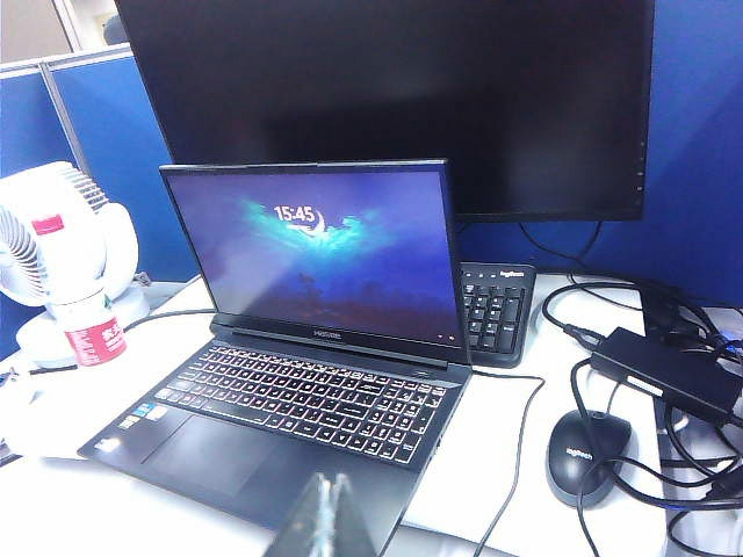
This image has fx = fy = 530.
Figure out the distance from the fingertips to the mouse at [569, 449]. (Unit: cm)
39.6
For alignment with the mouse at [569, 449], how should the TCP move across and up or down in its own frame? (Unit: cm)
right: 16.2, down: 27.0
